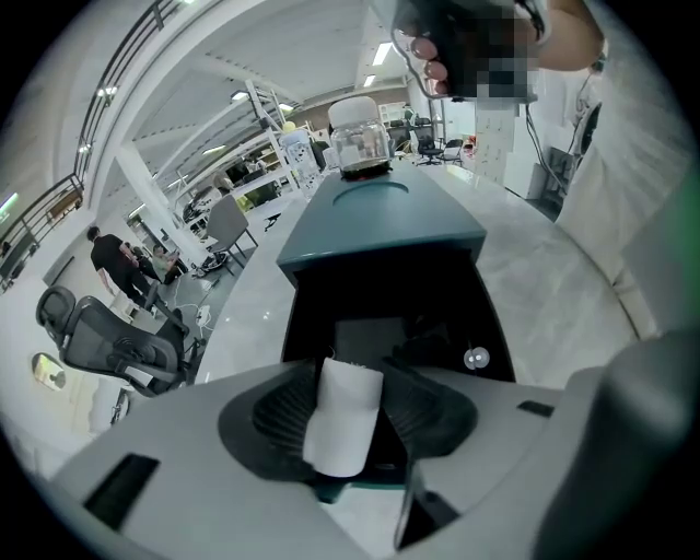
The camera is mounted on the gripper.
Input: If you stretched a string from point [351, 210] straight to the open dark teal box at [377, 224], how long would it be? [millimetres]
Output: 39
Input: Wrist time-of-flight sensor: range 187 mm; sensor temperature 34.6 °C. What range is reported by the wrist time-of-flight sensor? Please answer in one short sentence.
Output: The reported range is 187 mm.
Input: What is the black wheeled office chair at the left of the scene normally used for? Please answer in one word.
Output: Sitting
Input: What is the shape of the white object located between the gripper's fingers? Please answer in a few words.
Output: Roughly cylindrical
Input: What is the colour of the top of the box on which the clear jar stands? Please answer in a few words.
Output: Dark teal
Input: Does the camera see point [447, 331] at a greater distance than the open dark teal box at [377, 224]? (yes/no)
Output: Yes
